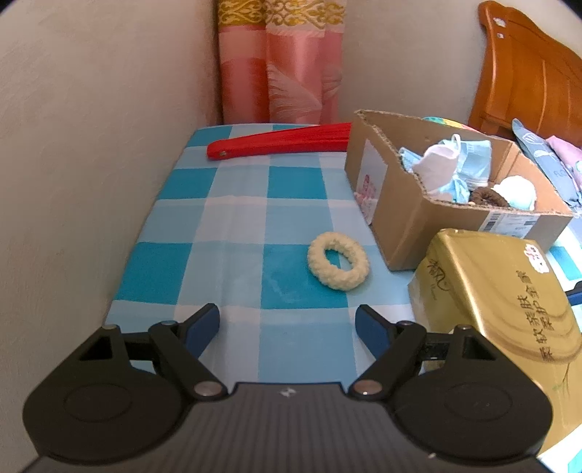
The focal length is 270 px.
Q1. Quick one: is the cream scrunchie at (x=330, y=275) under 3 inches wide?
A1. yes

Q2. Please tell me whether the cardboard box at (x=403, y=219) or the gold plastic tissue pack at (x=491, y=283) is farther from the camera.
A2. cardboard box

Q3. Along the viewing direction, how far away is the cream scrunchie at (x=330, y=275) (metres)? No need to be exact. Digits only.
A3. 0.17

